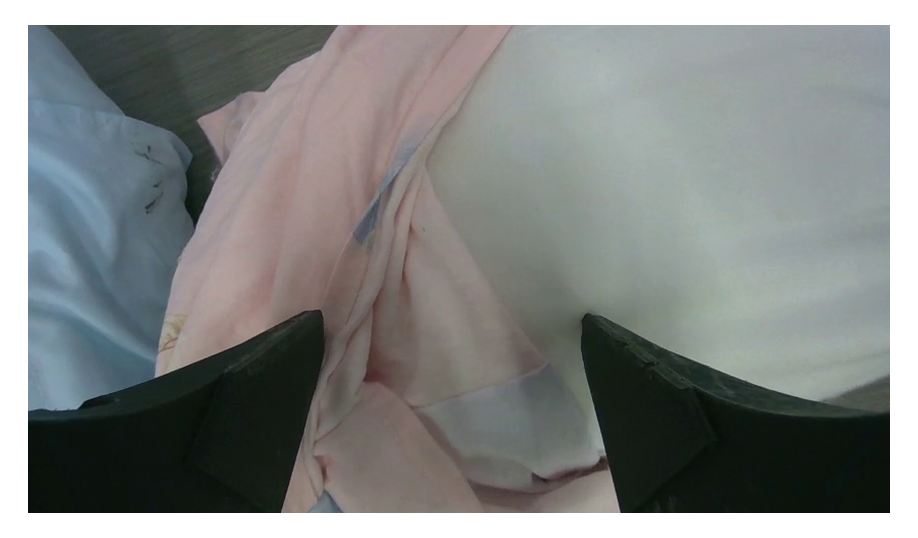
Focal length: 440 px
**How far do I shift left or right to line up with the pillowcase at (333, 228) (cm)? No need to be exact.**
4 cm left

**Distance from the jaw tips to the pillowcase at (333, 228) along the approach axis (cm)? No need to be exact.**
2 cm

